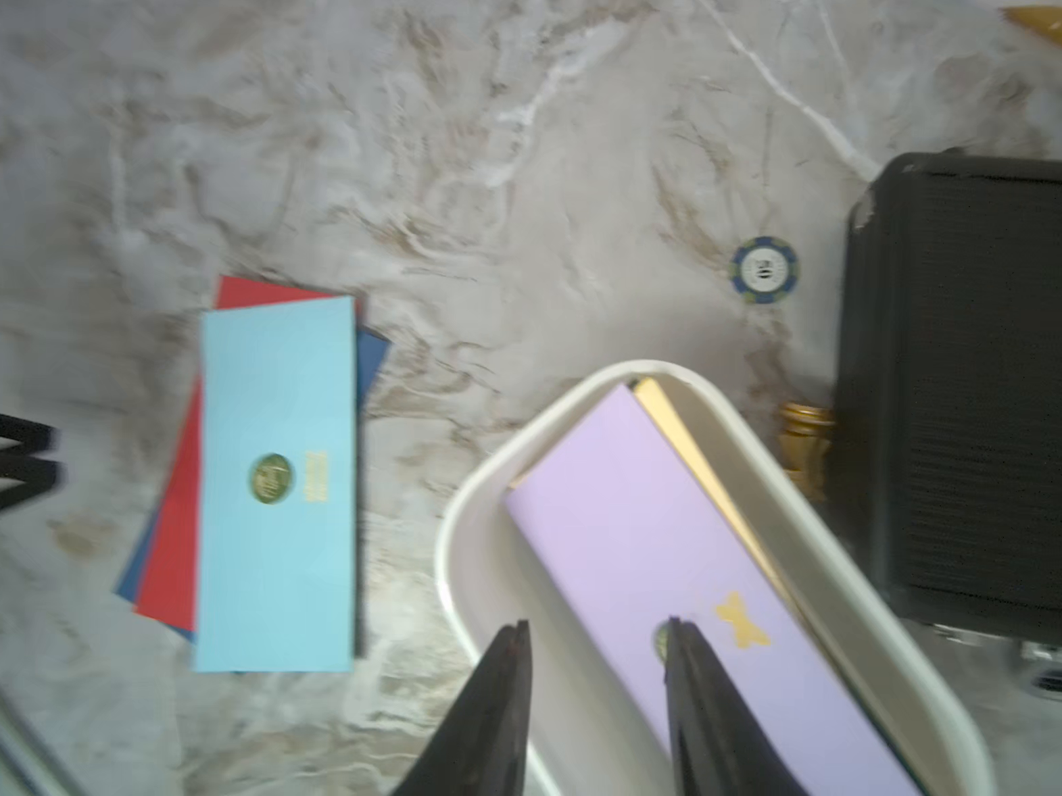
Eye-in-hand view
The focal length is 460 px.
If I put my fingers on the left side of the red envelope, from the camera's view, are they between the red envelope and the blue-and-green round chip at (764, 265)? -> no
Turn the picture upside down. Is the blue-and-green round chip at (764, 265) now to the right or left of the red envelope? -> left
